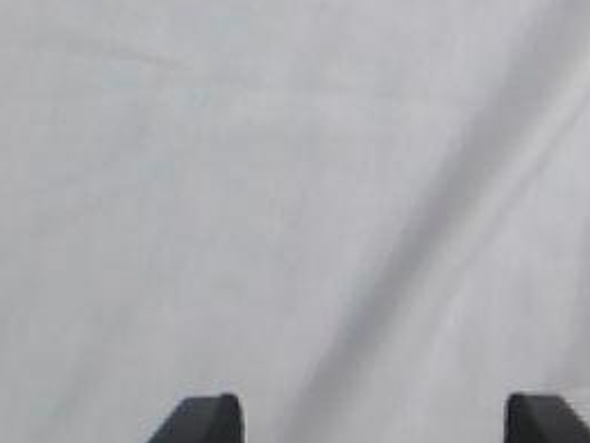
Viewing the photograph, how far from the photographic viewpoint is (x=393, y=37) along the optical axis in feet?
1.177

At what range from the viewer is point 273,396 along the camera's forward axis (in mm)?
349

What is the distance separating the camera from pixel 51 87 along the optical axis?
1.204ft

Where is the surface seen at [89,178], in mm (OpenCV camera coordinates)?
(-65, -14, 362)

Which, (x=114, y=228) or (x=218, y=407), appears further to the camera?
(x=114, y=228)

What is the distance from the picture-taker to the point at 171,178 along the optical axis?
0.359 meters

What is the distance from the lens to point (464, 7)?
0.358m

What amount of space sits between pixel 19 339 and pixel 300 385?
89 millimetres

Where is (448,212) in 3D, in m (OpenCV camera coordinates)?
(0.048, -0.003, 0.350)

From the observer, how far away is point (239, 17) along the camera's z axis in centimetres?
36.4

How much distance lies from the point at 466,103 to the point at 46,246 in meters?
0.141

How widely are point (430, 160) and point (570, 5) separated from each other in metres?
0.068

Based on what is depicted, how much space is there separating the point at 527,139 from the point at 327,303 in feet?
0.268

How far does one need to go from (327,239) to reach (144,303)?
0.199 ft

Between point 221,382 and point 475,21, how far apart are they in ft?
0.460

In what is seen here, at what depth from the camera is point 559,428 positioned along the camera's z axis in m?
0.108

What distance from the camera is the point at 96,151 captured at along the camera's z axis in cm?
36.3

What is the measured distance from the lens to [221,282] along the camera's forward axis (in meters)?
0.354

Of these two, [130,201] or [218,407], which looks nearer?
[218,407]

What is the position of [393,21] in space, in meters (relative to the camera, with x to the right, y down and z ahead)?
(0.032, -0.065, 0.360)
